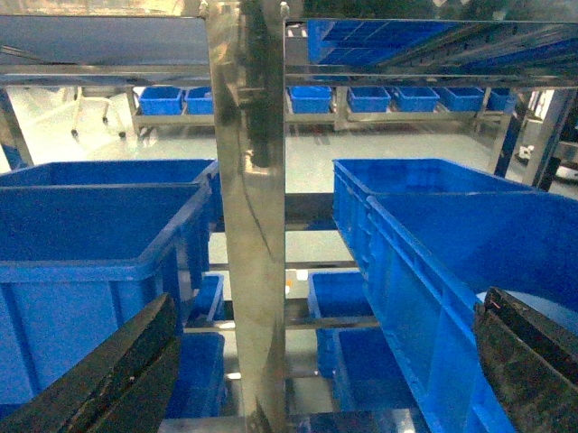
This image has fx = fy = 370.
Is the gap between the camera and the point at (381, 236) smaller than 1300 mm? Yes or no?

yes

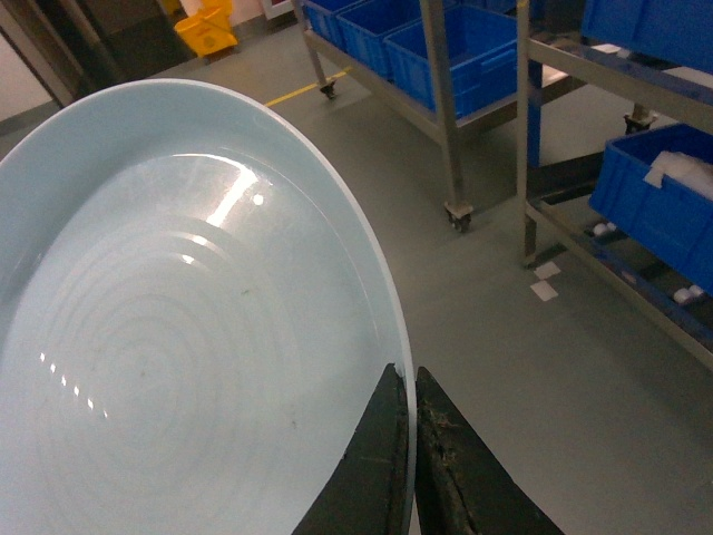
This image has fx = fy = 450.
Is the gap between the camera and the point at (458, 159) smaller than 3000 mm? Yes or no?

yes

